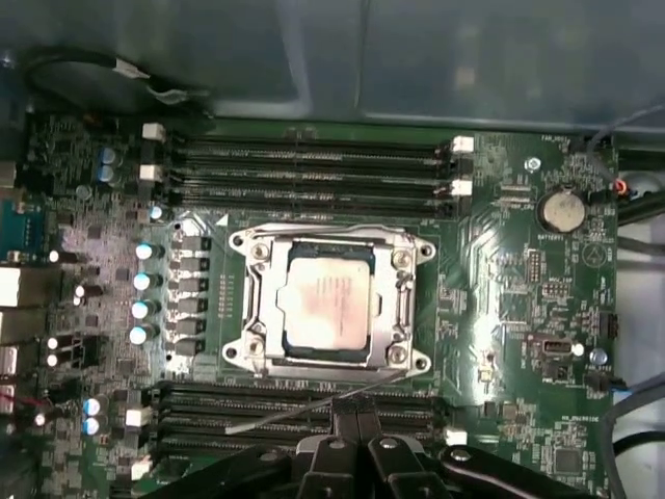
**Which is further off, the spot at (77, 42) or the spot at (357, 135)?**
The spot at (357, 135)

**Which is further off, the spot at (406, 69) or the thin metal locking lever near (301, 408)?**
The thin metal locking lever near (301, 408)

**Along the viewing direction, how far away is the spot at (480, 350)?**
20.4 centimetres

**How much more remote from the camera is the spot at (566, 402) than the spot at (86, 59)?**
4.5 centimetres

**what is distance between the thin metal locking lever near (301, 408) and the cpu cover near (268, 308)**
5.2 centimetres

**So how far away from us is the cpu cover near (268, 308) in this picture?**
20.0 centimetres

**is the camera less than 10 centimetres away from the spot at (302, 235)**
No

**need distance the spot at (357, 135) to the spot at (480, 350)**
12.3 centimetres

